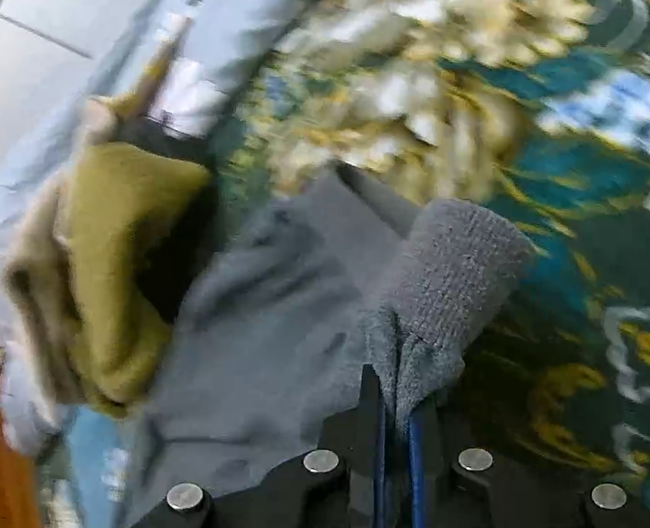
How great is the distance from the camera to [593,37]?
211 mm

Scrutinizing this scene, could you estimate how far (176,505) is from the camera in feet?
0.217

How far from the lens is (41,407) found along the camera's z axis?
0.474 m

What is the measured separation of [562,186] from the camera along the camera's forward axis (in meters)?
0.212

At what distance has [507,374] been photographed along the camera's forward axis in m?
0.211

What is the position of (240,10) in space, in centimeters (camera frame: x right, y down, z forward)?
(-11.4, -30.6, 46.0)

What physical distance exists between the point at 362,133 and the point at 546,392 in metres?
0.237

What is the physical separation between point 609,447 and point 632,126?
0.566 feet

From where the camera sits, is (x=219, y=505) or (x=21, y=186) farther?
(x=21, y=186)

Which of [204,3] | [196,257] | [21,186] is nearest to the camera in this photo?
[196,257]

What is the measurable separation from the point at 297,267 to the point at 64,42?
1612 mm

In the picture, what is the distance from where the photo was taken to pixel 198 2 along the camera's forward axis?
0.596 m

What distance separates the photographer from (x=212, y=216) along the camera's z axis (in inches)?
18.51

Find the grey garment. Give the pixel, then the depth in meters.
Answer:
(285, 315), 0.277 meters

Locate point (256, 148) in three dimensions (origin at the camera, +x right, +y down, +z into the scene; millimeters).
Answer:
(-74, -120, 442)

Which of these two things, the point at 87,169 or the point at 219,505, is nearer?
the point at 219,505

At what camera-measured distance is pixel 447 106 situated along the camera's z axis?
28.3 cm

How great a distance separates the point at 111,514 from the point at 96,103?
656mm
